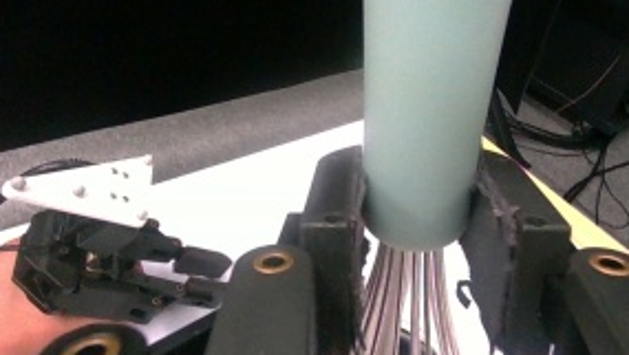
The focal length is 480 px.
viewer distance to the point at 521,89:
1.50 m
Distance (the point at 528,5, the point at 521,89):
0.27 m
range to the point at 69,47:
1.15 m
